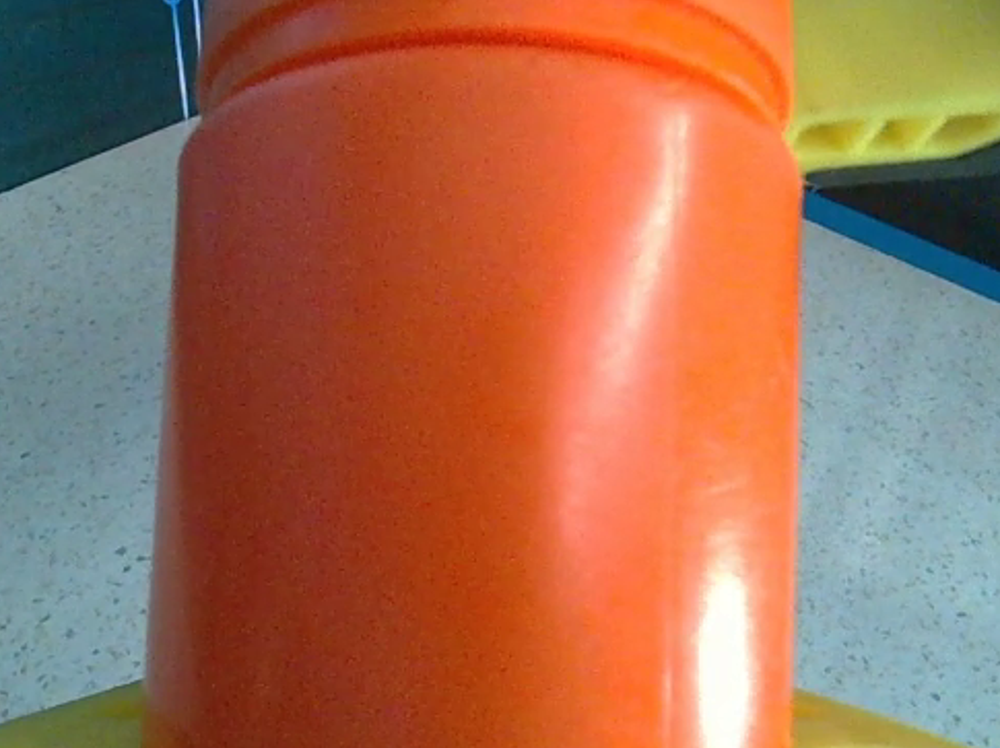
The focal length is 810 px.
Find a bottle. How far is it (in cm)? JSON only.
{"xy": [479, 442], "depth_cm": 4.8}
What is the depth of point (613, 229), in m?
0.049
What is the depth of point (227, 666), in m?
0.052
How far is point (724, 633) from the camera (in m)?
0.053
